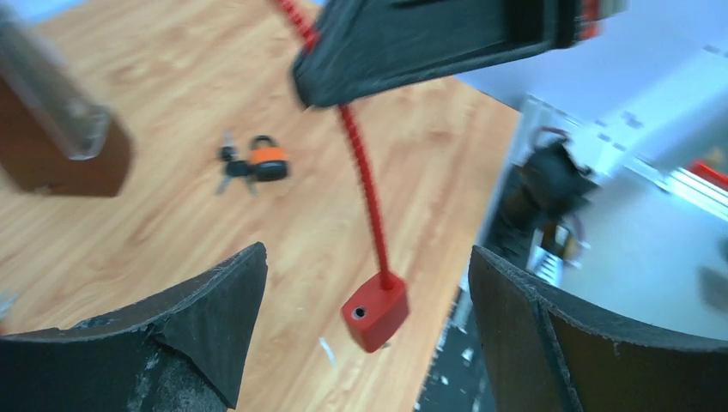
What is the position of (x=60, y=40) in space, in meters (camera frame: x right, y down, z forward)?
(-0.446, -0.243, 0.528)

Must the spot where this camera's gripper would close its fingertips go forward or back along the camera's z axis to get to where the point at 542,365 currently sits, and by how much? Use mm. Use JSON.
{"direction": "back", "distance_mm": 64}

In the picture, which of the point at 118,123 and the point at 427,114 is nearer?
the point at 118,123

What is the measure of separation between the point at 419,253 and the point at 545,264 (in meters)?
0.195

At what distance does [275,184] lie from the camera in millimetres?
493

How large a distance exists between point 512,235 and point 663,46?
401mm

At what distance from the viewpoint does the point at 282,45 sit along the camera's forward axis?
24.97 inches

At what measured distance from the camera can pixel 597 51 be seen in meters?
0.635

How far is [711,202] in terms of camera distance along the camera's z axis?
703 mm

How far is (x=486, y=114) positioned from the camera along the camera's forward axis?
2.212ft

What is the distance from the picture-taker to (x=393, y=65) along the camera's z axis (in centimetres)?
11.2

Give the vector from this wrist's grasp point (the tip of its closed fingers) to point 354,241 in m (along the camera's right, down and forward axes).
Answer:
(-0.019, 0.024, 0.330)

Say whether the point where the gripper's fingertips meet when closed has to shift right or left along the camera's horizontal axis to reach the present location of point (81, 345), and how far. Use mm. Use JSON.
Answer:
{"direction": "left", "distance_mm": 41}

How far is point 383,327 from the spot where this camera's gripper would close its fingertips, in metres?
0.039

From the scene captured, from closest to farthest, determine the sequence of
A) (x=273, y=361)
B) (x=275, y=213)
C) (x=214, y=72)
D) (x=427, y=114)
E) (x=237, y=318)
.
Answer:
1. (x=237, y=318)
2. (x=273, y=361)
3. (x=275, y=213)
4. (x=214, y=72)
5. (x=427, y=114)

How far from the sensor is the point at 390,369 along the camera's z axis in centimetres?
41.0

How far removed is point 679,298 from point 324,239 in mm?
547

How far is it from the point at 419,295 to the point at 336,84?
1.284 ft

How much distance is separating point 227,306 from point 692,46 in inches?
30.24

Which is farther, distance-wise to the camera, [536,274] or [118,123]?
[536,274]

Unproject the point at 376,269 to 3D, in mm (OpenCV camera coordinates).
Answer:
(7, 76, 466)

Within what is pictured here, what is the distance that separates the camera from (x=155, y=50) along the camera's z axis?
56.2 centimetres

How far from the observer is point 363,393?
1.283 feet

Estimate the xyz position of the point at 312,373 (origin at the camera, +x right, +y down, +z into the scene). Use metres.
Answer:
(-0.062, 0.173, 0.389)

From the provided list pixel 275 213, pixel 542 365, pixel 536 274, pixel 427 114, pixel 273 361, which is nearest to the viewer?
pixel 542 365

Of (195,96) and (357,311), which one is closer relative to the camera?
(357,311)

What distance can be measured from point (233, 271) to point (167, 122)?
475 millimetres
